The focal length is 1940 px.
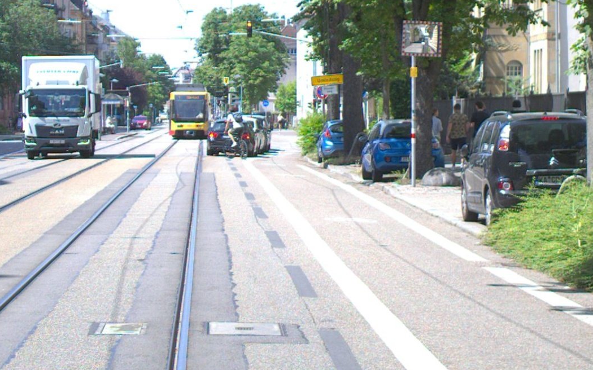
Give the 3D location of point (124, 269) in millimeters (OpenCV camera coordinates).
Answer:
(-1692, 824, 19021)

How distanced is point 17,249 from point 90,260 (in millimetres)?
1735

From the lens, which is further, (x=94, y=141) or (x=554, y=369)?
(x=94, y=141)

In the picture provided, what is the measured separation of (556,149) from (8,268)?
32.8 ft

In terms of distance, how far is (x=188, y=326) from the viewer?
46.0 ft

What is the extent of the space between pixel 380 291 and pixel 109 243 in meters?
5.98

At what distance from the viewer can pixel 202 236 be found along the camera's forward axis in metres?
24.2

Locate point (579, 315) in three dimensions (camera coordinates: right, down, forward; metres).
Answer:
(2.32, 1.07, 16.03)

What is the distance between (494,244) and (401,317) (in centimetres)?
993

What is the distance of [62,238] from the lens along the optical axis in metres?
23.6

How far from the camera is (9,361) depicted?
39.3 ft

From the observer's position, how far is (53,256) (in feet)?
67.7

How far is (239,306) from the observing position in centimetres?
1555

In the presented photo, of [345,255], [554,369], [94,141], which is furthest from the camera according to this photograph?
[94,141]

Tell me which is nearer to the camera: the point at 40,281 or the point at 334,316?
the point at 334,316

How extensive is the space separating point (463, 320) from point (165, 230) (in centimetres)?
1017

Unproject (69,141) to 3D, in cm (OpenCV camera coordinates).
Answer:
(-783, -149, 6664)

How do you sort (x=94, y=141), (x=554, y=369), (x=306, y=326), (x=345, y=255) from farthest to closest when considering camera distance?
(x=94, y=141) → (x=345, y=255) → (x=306, y=326) → (x=554, y=369)

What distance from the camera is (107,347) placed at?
1274 centimetres

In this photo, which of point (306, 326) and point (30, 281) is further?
point (30, 281)

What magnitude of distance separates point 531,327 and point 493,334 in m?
0.74

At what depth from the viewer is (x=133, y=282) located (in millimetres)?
17563

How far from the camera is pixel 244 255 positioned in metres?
21.3
